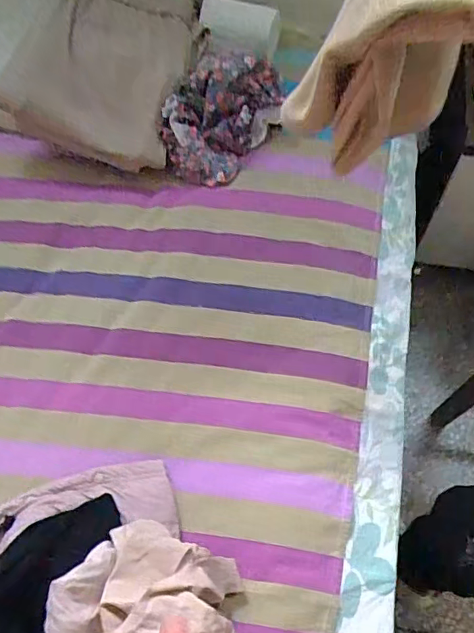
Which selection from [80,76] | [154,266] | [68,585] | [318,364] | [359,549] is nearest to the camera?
[68,585]

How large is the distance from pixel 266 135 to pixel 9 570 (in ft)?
2.512

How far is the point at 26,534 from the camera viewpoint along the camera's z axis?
56.5 centimetres

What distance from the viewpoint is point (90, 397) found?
0.713m

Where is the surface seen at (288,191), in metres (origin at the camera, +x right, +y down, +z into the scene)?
(0.084, -0.202, 0.876)

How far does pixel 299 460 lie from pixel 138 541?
0.227 meters

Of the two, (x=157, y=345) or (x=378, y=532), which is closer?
(x=378, y=532)

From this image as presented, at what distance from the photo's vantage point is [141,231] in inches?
33.84

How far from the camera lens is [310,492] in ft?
2.073

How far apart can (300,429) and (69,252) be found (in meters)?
0.460

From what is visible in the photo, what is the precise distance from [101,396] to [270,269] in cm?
31.0

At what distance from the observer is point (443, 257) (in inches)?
50.24

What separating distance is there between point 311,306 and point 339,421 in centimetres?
17.6

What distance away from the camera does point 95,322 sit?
0.778m

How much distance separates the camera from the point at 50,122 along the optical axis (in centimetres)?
88.5

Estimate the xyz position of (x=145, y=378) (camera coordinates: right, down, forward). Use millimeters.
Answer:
(-128, 88, 727)

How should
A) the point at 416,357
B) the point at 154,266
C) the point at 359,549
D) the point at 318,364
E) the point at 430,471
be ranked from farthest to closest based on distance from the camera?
the point at 416,357 → the point at 430,471 → the point at 154,266 → the point at 318,364 → the point at 359,549

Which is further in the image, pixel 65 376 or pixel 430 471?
pixel 430 471

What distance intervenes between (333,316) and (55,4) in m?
0.787

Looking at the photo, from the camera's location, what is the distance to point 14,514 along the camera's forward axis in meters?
0.617

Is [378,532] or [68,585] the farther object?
[378,532]

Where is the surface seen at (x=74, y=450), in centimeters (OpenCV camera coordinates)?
(-21.6, 17.9, 68.4)

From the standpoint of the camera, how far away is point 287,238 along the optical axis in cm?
82.6
